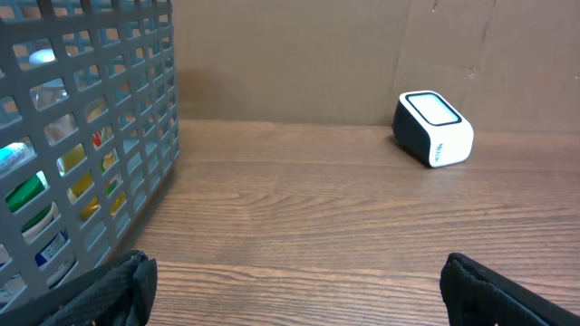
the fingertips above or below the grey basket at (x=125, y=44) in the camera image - Below.
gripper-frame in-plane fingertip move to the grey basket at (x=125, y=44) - Left: 14.0 cm, up: 5.4 cm.
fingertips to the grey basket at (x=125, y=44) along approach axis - 19.5 cm.
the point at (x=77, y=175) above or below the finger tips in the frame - Above.
